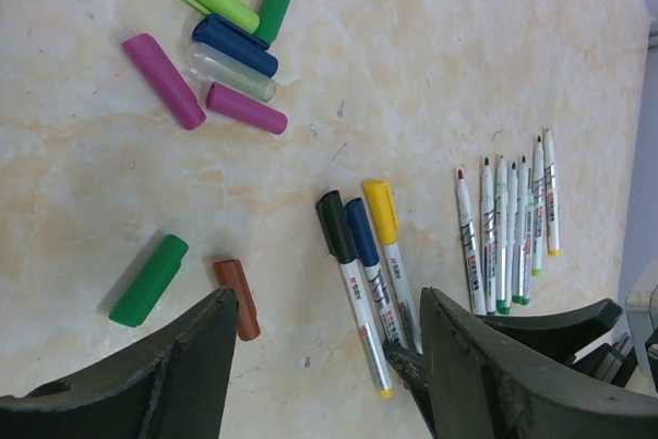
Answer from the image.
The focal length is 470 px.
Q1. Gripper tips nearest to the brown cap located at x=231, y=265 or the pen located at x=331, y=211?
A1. brown cap

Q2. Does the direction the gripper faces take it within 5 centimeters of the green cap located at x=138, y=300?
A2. no

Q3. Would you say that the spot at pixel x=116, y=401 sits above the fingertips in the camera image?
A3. no

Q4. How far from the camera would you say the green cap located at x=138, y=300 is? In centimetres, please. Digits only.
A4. 19

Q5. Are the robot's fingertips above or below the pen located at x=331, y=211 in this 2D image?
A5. below

